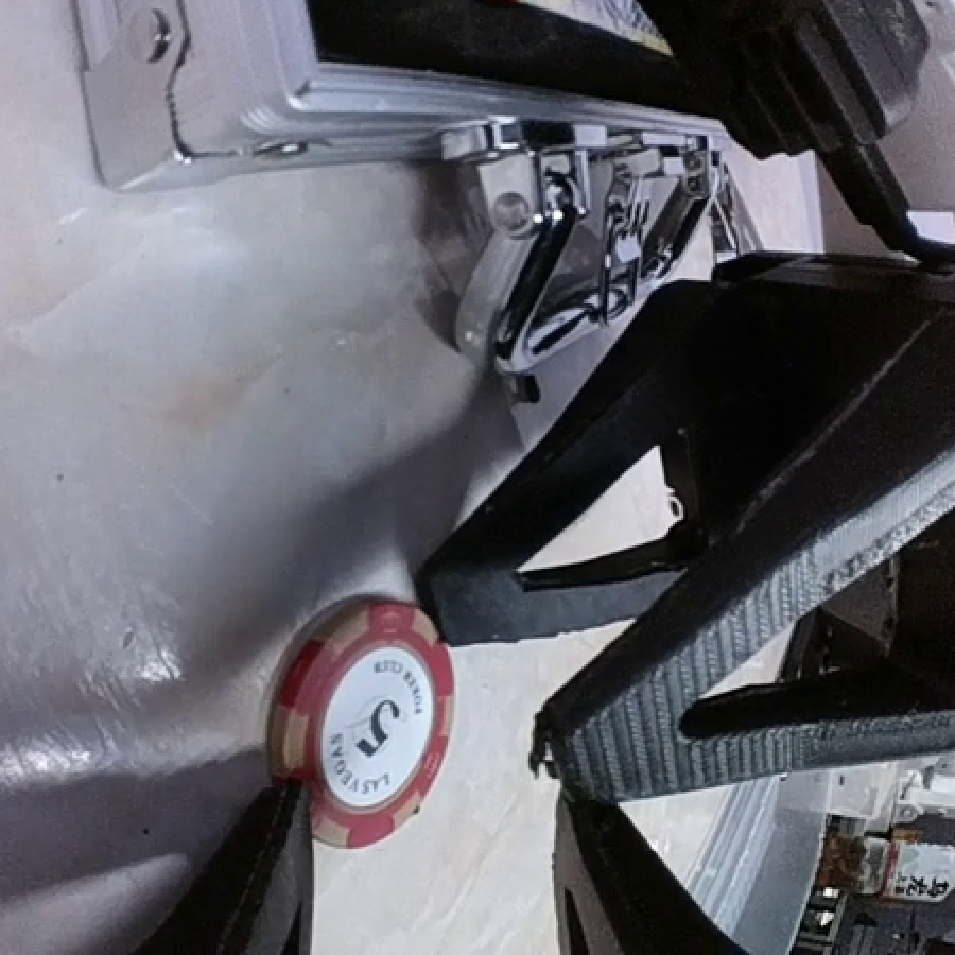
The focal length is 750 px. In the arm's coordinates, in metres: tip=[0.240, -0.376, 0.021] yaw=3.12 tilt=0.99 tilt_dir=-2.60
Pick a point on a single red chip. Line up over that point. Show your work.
Single red chip: pixel (361, 718)
Going straight down, the gripper lands at: (349, 791)
Offset right in the picture ≈ 0.003 m
Offset up in the picture ≈ 0.011 m
Picture right, in the arm's axes = (cos(yaw), sin(yaw)) = (cos(3.12), sin(3.12)) = (-1.000, 0.022)
Picture up, in the arm's axes = (-sin(yaw), cos(yaw)) = (-0.022, -1.000)
Move = offset right × picture right + offset up × picture up = 0.003 × (-1.000, 0.022) + 0.011 × (-0.022, -1.000) = (-0.003, -0.011) m
New position = tip + move = (0.240, -0.376) + (-0.003, -0.011) = (0.237, -0.387) m
Length of the move = √((-0.003)² + (-0.011)²) = 0.011 m
Already lined up (within 0.02 m)? 0.011 < 0.02, so yes
